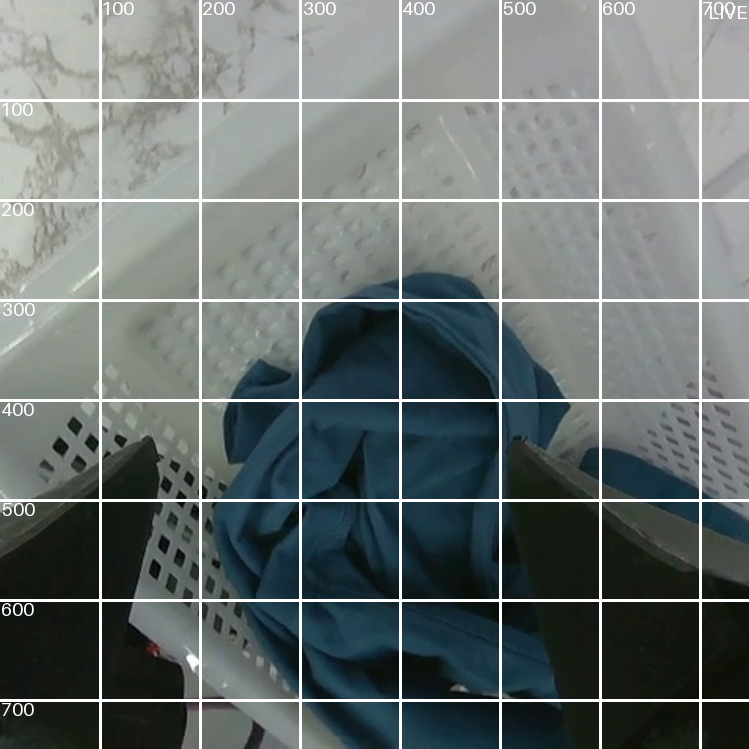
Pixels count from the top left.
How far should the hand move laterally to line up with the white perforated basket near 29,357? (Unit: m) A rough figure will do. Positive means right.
-0.10
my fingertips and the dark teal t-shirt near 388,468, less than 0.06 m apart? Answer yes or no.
No
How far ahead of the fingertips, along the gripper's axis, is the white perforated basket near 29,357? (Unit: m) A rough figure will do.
0.06
